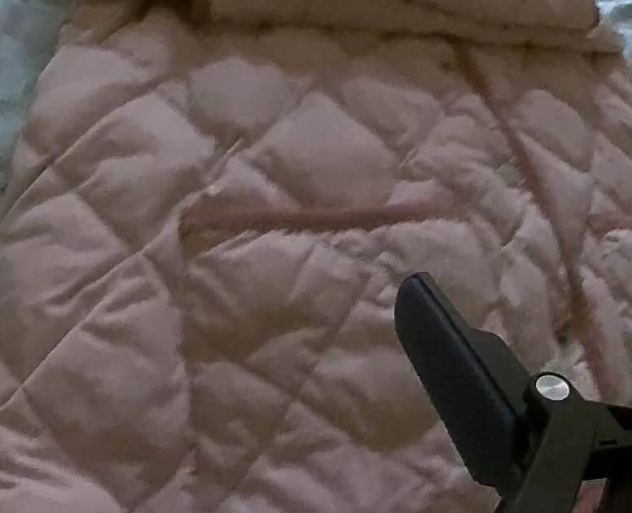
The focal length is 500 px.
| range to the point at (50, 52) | 28 centimetres |
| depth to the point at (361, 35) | 33 centimetres |
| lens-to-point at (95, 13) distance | 27 centimetres |
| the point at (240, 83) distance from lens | 26 centimetres |
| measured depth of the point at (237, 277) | 20 centimetres |
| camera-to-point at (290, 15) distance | 30 centimetres |
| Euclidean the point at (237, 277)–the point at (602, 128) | 32 centimetres |
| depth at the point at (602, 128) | 35 centimetres |
